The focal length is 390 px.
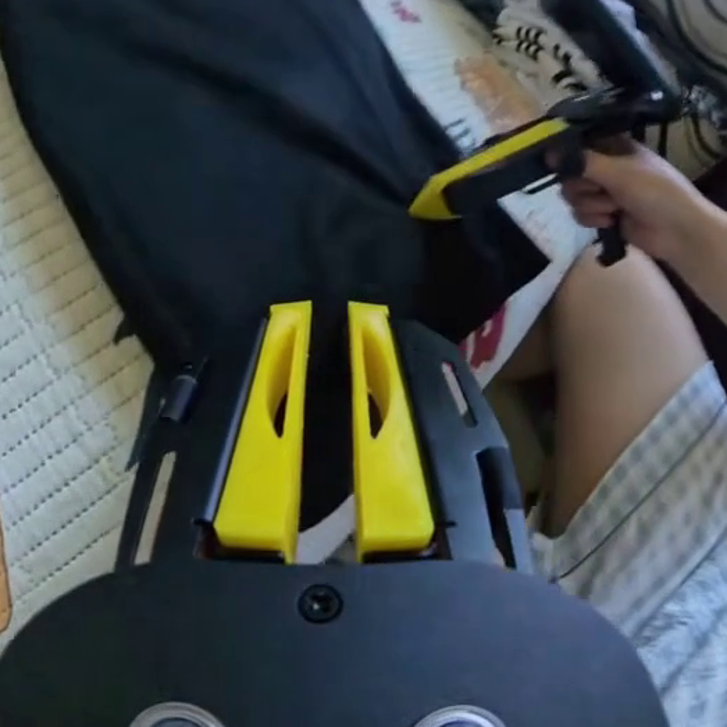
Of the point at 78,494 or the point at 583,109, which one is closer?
the point at 78,494

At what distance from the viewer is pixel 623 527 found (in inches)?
9.41

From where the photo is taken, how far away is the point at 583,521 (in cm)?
26.6

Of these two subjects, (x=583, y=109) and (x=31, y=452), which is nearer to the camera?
(x=31, y=452)

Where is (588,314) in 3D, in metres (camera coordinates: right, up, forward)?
(0.219, 0.040, 0.344)

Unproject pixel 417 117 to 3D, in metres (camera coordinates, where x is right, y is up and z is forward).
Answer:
(0.044, 0.180, 0.252)

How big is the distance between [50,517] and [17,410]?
46 millimetres

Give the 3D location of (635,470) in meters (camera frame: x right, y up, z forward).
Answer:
(0.205, -0.087, 0.256)

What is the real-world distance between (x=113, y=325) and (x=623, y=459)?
34.3 centimetres

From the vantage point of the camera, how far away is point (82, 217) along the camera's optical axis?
5.46 inches

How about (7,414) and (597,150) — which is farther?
(597,150)

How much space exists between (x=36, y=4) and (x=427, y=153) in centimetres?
28.2

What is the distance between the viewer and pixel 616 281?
33.9cm

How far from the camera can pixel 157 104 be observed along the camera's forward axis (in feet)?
0.493

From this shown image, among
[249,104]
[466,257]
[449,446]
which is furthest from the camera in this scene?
[466,257]

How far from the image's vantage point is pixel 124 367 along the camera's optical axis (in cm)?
14.9

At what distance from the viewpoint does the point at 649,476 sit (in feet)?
0.810

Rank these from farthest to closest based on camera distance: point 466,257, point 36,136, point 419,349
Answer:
point 466,257, point 36,136, point 419,349

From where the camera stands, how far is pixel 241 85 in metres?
0.170

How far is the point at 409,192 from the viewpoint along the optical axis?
0.227m

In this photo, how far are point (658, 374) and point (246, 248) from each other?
0.332 m

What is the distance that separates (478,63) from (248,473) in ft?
1.692

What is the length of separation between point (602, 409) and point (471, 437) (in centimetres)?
28.7
